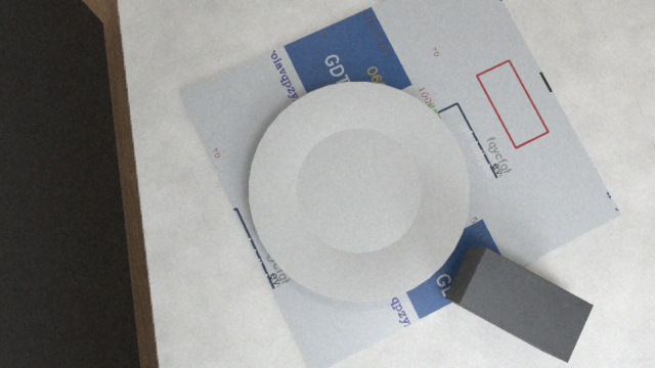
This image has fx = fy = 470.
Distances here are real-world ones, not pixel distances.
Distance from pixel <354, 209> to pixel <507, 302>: 19 centimetres
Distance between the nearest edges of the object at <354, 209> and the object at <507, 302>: 2 centimetres
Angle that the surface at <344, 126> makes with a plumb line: 75 deg
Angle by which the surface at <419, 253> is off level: 10 deg
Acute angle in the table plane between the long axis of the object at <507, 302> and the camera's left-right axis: 28 deg
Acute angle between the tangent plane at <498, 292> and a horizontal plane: 0 deg
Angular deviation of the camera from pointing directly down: 8 deg
